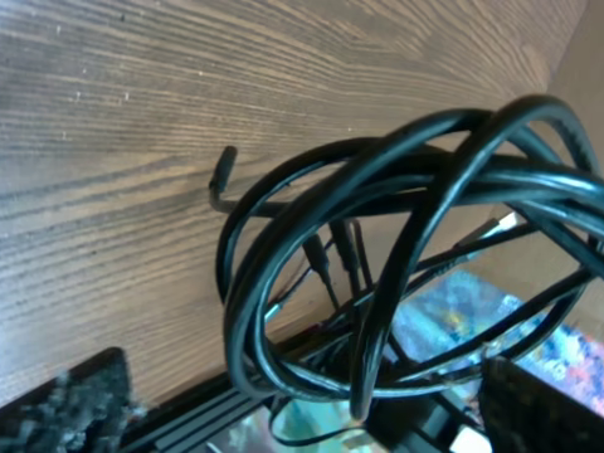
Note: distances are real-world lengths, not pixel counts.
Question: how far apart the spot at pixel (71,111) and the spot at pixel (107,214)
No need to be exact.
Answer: approximately 6 cm

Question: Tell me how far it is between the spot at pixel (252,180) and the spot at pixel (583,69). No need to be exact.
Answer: approximately 74 cm

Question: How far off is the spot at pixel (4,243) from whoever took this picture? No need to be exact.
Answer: approximately 19 cm

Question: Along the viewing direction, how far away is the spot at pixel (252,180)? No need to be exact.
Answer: approximately 29 cm

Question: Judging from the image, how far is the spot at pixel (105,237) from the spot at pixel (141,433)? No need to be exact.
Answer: approximately 16 cm

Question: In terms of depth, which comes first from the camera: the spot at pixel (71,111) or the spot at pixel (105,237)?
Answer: the spot at pixel (71,111)

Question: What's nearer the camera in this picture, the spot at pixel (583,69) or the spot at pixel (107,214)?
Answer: the spot at pixel (107,214)

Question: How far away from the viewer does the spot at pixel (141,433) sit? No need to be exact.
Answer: approximately 30 cm

